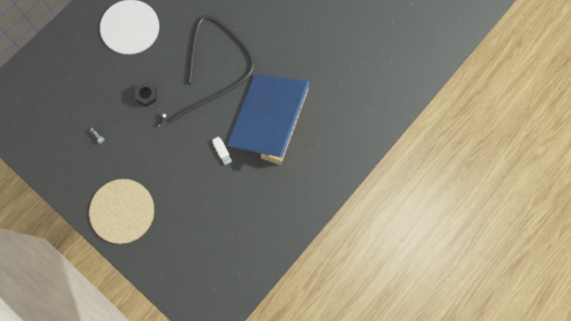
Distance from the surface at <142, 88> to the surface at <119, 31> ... 11.3 centimetres
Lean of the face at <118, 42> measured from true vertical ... 90°
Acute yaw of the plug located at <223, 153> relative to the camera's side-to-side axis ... 62°
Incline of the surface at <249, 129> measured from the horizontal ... 31°
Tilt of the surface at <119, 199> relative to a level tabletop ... 0°
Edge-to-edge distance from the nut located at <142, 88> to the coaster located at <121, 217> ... 12.2 centimetres
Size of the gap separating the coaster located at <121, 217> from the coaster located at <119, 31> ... 21.0 centimetres
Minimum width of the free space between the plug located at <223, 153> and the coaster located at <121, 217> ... 12.3 centimetres
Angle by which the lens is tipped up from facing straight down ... 13°
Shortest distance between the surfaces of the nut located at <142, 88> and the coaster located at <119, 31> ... 5.9 centimetres
